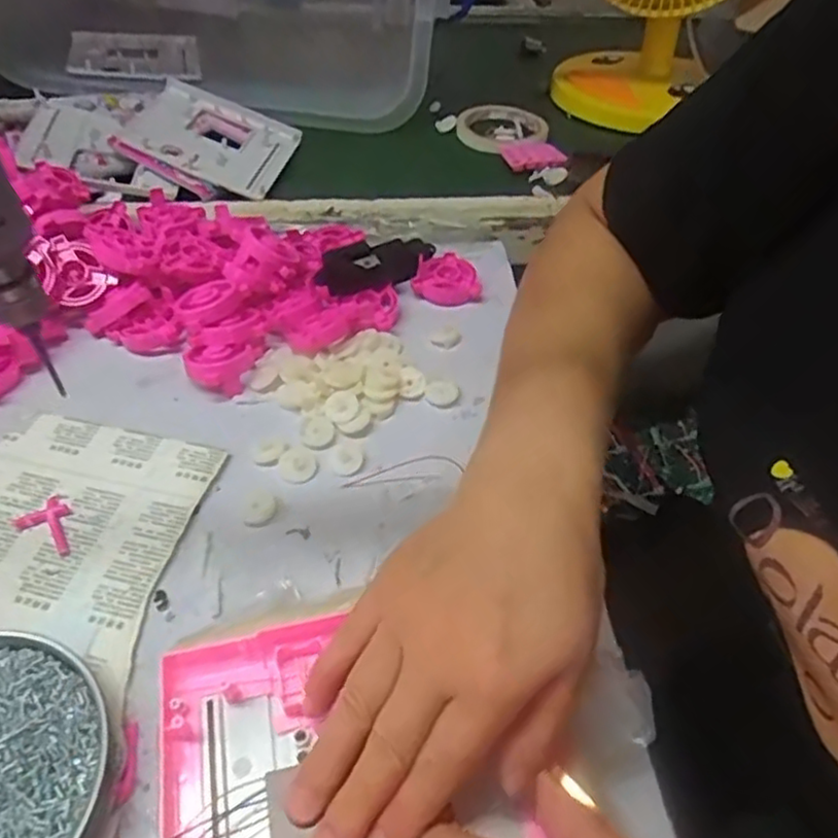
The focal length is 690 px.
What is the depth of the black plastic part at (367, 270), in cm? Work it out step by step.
Edge pixels: (314, 277), (435, 251)
Physical size ≈ 9.8 cm
Size in the image = √((435 - 314)² + (277 - 251)²) = 124 px
Distance from the camera = focal length × physical size / size in the image = 690 × 9.8 / 124 = 54.5 cm
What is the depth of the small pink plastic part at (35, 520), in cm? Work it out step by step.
Edge pixels: (60, 496), (60, 556)
Physical size ≈ 3.5 cm
Size in the image = 556 - 496 = 60 px
Distance from the camera = focal length × physical size / size in the image = 690 × 3.5 / 60 = 40.2 cm
